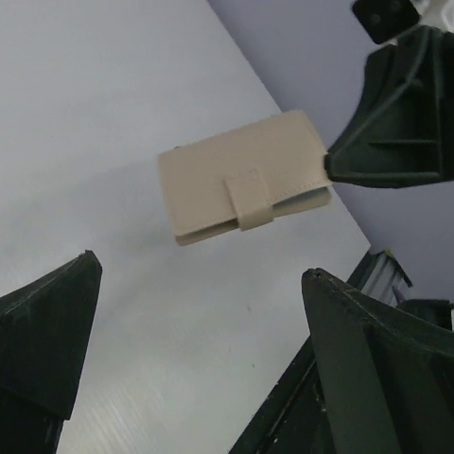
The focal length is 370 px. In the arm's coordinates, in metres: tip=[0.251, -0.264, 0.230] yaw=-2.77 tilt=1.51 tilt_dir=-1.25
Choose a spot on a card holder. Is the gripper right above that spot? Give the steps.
Card holder: at (254, 174)
Where the gripper would land: (52, 382)
Gap right in the picture ≈ 0.043 m
Gap up in the picture ≈ 0.089 m
Picture right, in the arm's axes = (cos(yaw), sin(yaw)) = (cos(-2.77), sin(-2.77)) = (-0.932, -0.363)
Picture up, in the arm's axes = (-sin(yaw), cos(yaw)) = (0.363, -0.932)
Move = gap right × picture right + gap up × picture up = 0.043 × (-0.932, -0.363) + 0.089 × (0.363, -0.932) = (-0.008, -0.099) m
New position = tip + move = (0.251, -0.264) + (-0.008, -0.099) = (0.243, -0.363) m
Length of the move = √((-0.008)² + (-0.099)²) = 0.099 m
Lined up (within 0.02 m)? 0.099 ≥ 0.02, so no
